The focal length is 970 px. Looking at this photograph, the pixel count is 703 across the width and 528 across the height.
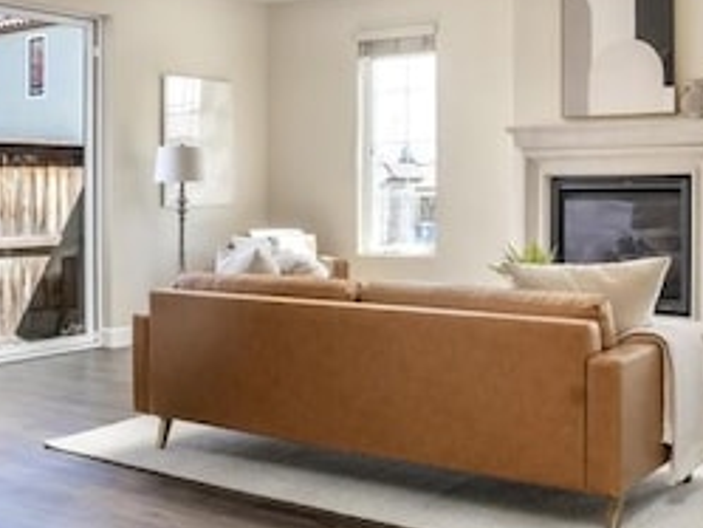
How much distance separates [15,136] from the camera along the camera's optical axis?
6.72 m

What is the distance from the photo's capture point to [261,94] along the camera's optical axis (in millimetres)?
8446

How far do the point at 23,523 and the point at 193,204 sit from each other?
4.63 meters

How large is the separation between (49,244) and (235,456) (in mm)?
3353

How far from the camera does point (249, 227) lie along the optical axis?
333 inches

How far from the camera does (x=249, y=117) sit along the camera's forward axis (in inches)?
328

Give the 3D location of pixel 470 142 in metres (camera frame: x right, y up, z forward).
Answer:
(0.93, 0.95, 7.42)

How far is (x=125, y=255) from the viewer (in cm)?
734

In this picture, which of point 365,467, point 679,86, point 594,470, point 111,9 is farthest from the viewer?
point 111,9

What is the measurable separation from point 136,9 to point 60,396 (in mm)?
3223

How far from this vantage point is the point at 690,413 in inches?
138

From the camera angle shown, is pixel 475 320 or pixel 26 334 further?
pixel 26 334

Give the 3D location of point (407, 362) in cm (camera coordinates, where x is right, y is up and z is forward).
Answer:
(21, -35, 350)

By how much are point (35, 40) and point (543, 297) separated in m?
4.86

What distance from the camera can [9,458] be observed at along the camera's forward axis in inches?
167

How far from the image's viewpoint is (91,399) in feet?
17.7

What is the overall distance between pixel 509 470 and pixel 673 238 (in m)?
3.32

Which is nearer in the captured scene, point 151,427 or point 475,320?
point 475,320

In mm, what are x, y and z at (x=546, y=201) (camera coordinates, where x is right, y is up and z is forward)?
(1341, 430, 6536)

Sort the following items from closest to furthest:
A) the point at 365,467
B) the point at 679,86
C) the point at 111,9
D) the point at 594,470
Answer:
the point at 594,470, the point at 365,467, the point at 679,86, the point at 111,9

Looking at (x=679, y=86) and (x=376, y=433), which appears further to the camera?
(x=679, y=86)

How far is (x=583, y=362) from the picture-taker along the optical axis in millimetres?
3135

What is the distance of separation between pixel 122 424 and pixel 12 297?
236 centimetres
